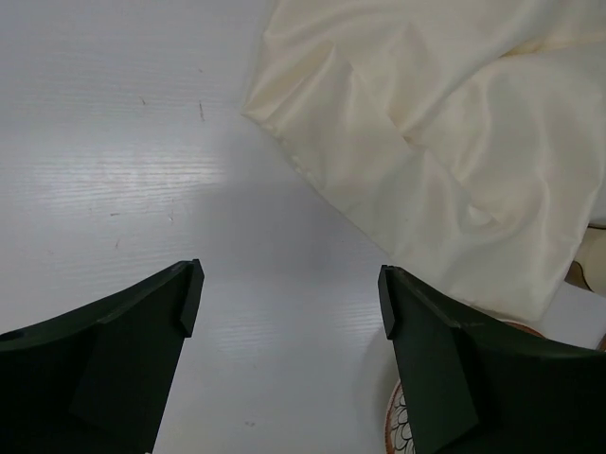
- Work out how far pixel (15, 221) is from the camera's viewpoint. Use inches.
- 11.6 in
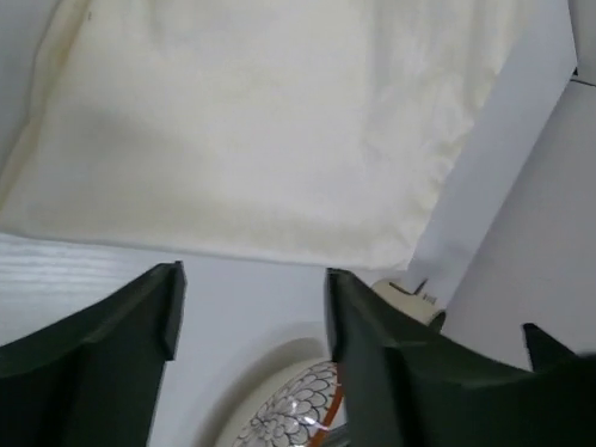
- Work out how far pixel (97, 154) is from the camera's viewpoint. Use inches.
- 9.2 in
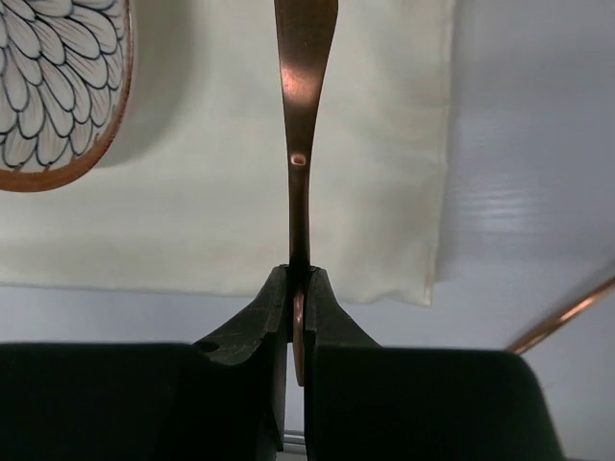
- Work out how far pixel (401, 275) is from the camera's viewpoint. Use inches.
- 9.4 in
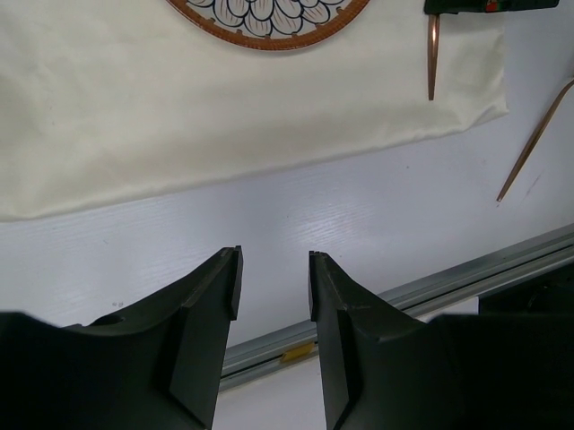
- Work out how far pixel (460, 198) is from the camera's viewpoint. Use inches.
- 15.6 in
